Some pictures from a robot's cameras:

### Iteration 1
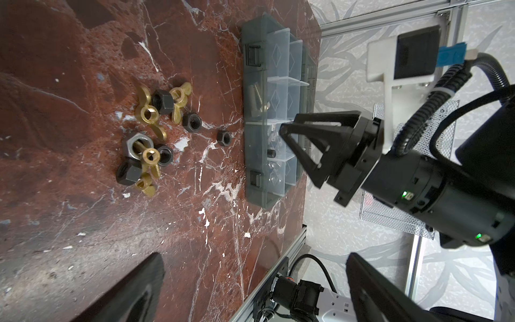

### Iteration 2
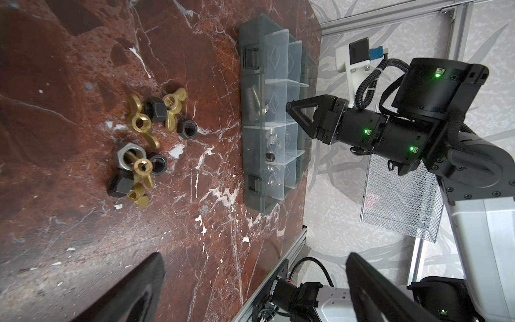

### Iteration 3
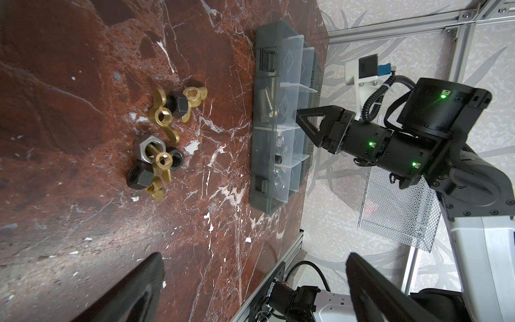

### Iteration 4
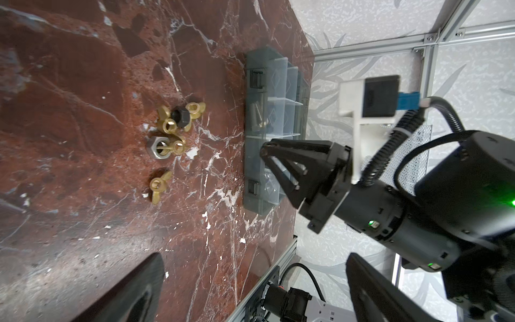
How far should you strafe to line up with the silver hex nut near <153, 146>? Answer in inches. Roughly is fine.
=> Estimate: 4 inches to the left.
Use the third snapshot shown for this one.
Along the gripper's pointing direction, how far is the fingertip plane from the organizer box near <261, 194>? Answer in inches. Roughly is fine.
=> 8 inches in the pointing direction.
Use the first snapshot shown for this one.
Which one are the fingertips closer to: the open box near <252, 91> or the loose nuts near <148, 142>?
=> Looks like the loose nuts.
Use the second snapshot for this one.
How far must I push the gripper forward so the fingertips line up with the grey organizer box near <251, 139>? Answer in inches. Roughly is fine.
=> Roughly 9 inches.
